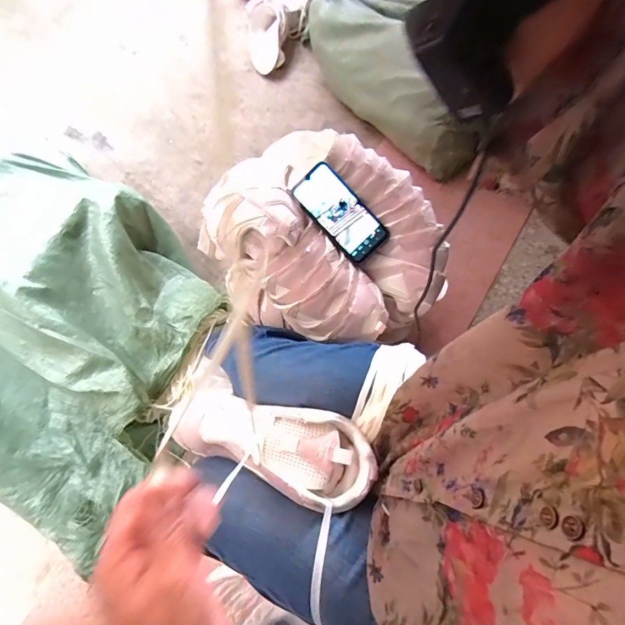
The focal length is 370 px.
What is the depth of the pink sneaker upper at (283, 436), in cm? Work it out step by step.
Opposite edges: (191, 402), (371, 487)
True size parallel to the image plane ≈ 24.4 cm
Size in pixels = √((371 - 191)² + (487 - 402)²) = 199 px
Depth = focal length × true size / size in pixels = 370 × 24.4 / 199 = 45.4 cm
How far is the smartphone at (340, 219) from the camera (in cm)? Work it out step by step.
Opposite edges: (305, 175), (375, 252)
True size parallel to the image plane ≈ 16.8 cm
Size in pixels = √((375 - 305)² + (252 - 175)²) = 104 px
Depth = focal length × true size / size in pixels = 370 × 16.8 / 104 = 59.8 cm
